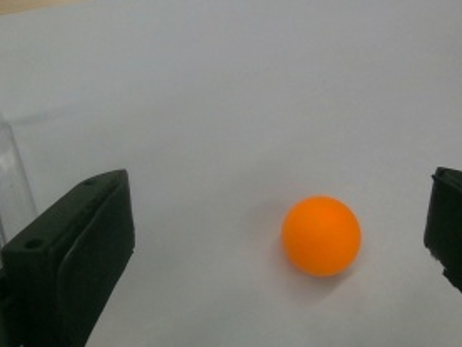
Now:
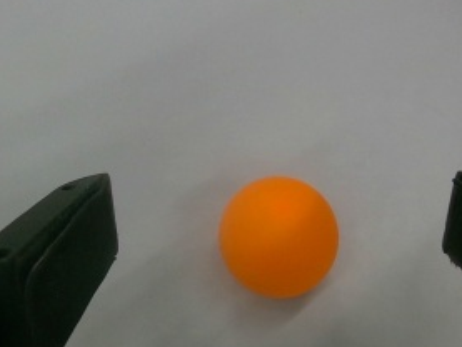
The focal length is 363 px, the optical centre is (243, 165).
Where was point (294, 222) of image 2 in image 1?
[333, 223]
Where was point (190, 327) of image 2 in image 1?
[259, 297]
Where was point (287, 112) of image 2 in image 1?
[319, 154]
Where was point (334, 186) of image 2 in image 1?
[354, 206]
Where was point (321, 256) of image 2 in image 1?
[350, 246]
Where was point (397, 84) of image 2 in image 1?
[399, 135]
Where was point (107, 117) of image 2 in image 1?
[193, 153]
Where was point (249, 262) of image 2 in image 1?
[303, 249]
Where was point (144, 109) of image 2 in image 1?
[218, 148]
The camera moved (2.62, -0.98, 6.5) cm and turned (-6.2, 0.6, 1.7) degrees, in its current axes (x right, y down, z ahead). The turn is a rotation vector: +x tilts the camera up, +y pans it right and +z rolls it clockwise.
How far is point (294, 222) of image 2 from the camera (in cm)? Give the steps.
In image 1: (333, 223)
Lens distortion: small
Corrected for the turn = (333, 223) rotated by (6.2, -0.6, -1.7) degrees = (329, 181)
Disparity in y = 181 − 222 = -41 px
Pixels from centre = 181 − 165 = 16 px
Depth = (focal length × move down − pixels from centre × move ahead) ÷ disparity = (363 × (-0.98) − 16 × 6.5) ÷ (-41) = (-355.74 − 104) ÷ (-41) = -459.74 ÷ (-41) = 11.2 cm
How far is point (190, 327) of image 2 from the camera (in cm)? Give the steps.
In image 1: (259, 297)
Lens distortion: small
Corrected for the turn = (259, 297) rotated by (6.2, -0.6, -1.7) degrees = (258, 254)
Disparity in y = 254 − 327 = -73 px
Pixels from centre = 254 − 165 = 89 px
Depth = (focal length × move down − pixels from centre × move ahead) ÷ disparity = (363 × (-0.98) − 89 × 6.5) ÷ (-73) = (-355.74 − 578.5) ÷ (-73) = -934.24 ÷ (-73) = 12.8 cm
